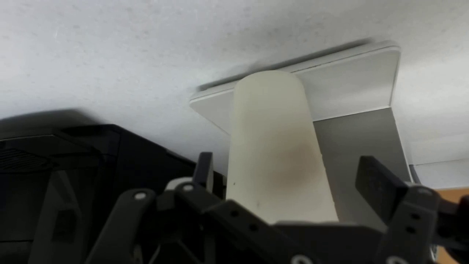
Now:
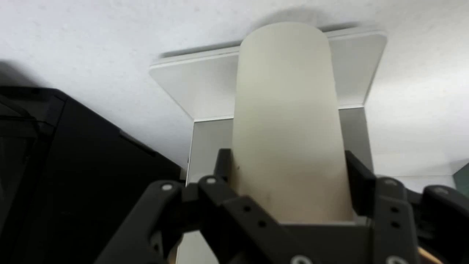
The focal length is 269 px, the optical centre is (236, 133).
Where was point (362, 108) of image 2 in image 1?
[390, 108]
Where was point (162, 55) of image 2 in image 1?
[198, 88]
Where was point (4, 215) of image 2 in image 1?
[89, 234]
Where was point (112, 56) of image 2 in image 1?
[157, 93]
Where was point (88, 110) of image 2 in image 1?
[139, 137]
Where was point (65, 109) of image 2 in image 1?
[122, 140]
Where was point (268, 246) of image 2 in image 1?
on the gripper
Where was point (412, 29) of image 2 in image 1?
[426, 35]
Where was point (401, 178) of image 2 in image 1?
[447, 163]
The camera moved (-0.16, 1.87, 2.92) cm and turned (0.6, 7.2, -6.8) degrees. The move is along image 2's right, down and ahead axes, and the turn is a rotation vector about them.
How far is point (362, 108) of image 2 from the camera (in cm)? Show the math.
Match in image 1: (390, 108)
Lens distortion: small
With the camera's turn undone = (390, 108) rotated by (-0.6, -7.2, 6.8) degrees = (349, 128)
Disparity in y = 128 - 108 = 20 px
Pixels from centre = 128 - 133 = -5 px
Depth = (focal length × move down - pixels from centre × move ahead) / disparity = (269 × 1.87 - (-5) × 2.92) / 20 = (503.03 - (-14.6)) / 20 = 517.63 / 20 = 25.9 cm
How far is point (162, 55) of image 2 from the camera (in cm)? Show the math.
Match in image 1: (198, 88)
Lens distortion: small
With the camera's turn undone = (198, 88) rotated by (-0.6, -7.2, 6.8) degrees = (169, 83)
Disparity in y = 83 - 55 = 28 px
Pixels from centre = 83 - 133 = -50 px
Depth = (focal length × move down - pixels from centre × move ahead) / disparity = (269 × 1.87 - (-50) × 2.92) / 28 = (503.03 - (-146)) / 28 = 649.03 / 28 = 23.2 cm
